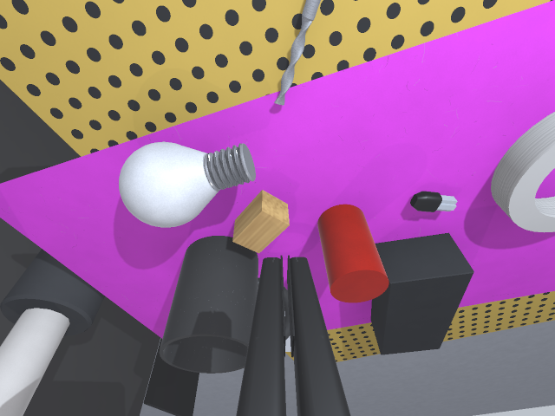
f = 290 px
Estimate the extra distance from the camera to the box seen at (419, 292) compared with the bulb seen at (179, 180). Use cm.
9.0 centimetres

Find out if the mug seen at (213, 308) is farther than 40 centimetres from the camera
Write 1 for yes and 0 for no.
0

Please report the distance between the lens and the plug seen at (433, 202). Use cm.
23.6 centimetres

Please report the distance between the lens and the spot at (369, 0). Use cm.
15.4 centimetres

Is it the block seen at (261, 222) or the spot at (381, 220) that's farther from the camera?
the spot at (381, 220)

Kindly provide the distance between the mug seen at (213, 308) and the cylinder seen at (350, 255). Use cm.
10.9 centimetres

